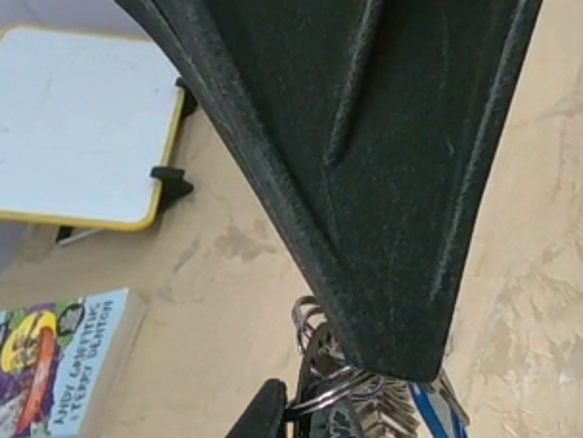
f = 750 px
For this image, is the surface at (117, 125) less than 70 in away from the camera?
Yes.
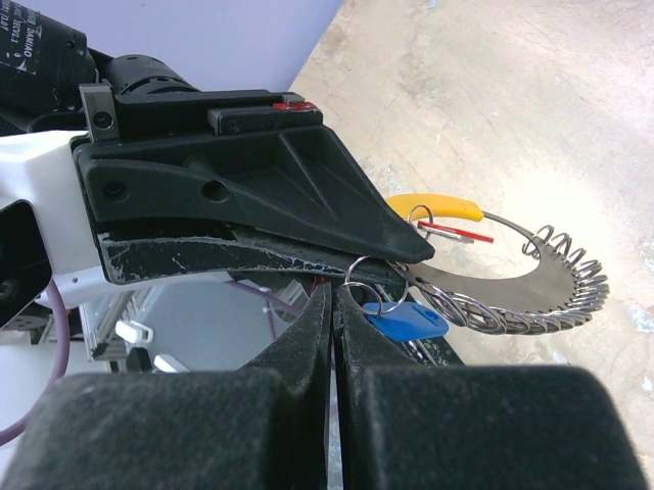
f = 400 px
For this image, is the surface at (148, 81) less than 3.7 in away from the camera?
No.
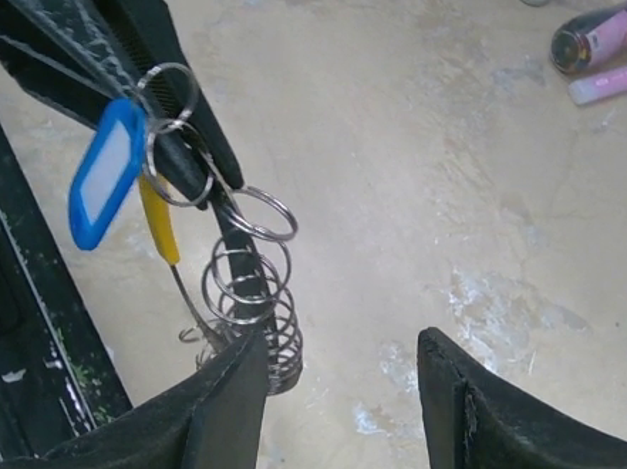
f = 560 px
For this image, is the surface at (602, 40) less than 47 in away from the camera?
Yes.
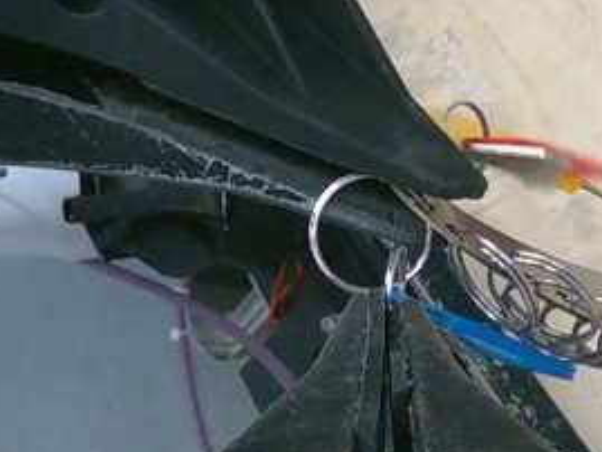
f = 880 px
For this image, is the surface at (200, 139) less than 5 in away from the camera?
No.
